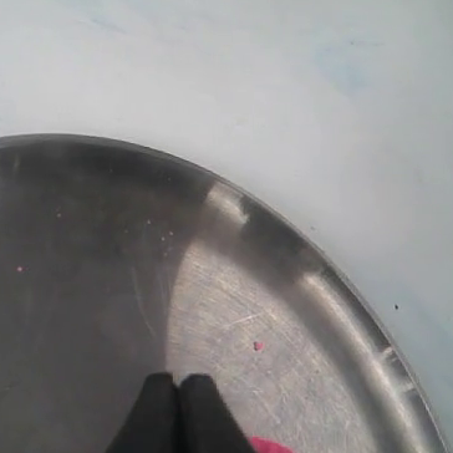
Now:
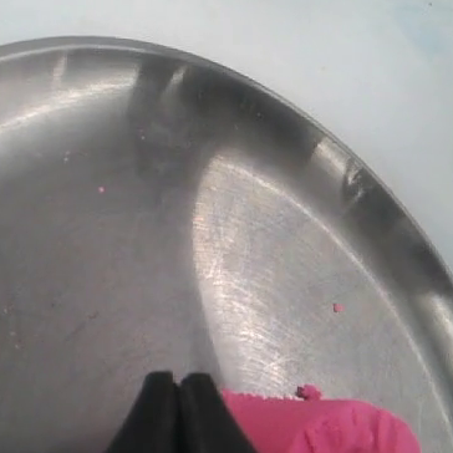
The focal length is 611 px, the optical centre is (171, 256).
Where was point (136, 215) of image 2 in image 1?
[54, 286]
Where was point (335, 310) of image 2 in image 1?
[256, 348]
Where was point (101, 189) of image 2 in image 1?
[19, 269]
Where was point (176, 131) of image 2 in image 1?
[90, 204]
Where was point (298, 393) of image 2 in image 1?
hidden
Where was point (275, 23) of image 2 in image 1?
[189, 88]
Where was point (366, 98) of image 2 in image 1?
[283, 145]
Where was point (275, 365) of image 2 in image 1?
hidden
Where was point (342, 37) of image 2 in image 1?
[257, 91]
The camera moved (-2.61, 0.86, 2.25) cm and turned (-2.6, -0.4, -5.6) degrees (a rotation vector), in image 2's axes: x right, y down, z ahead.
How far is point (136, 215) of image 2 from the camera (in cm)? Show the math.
In image 1: (54, 286)
Lens distortion: small
Without the rotation = (54, 286) rotated by (2.6, 0.4, 5.6) degrees = (57, 247)
Parallax in x = 57 - 136 = -79 px
Pixels from centre = 57 - 171 = -114 px
Depth = (focal length × move right - pixels from centre × move ahead) / parallax = (611 × (-2.61) - (-114) × 2.25) / (-79) = (-1594.71 - (-256.5)) / (-79) = -1338.21 / (-79) = 16.9 cm
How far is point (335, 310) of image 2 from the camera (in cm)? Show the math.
In image 1: (256, 348)
Lens distortion: small
Without the rotation = (256, 348) rotated by (2.6, 0.4, 5.6) degrees = (252, 328)
Parallax in x = 252 - 335 = -83 px
Pixels from centre = 252 - 171 = 81 px
Depth = (focal length × move right - pixels from centre × move ahead) / parallax = (611 × (-2.61) - 81 × 2.25) / (-83) = (-1594.71 - 182.25) / (-83) = -1776.96 / (-83) = 21.4 cm
